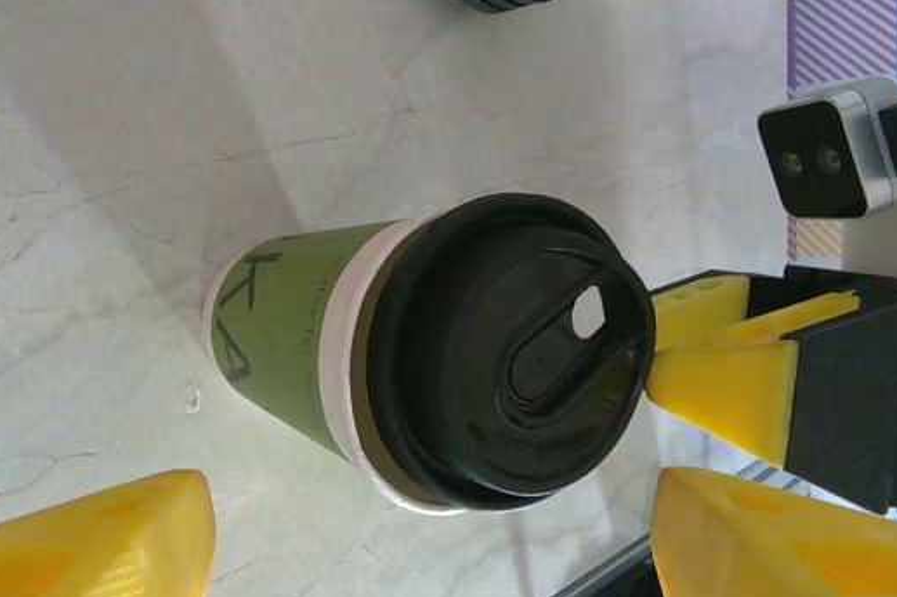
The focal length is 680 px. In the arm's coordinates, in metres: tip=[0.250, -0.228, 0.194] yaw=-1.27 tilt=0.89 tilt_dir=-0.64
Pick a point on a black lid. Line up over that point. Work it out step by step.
Black lid: at (507, 349)
Where the gripper would land: (45, 369)
Gap right in the image ≈ 0.072 m
Gap up in the image ≈ 0.011 m
Image right, in the arm's axes = (cos(yaw), sin(yaw)) = (cos(-1.27), sin(-1.27)) = (0.296, -0.955)
Image up, in the arm's axes = (-sin(yaw), cos(yaw)) = (0.955, 0.296)
Move = gap right × image right + gap up × image up = 0.072 × (0.296, -0.955) + 0.011 × (0.955, 0.296) = (0.032, -0.066) m
New position = tip + move = (0.250, -0.228) + (0.032, -0.066) = (0.282, -0.294) m
Length of the move = √(0.032² + (-0.066)²) = 0.073 m
Lined up to begin with (within 0.02 m)? 0.073 ≥ 0.02, so no
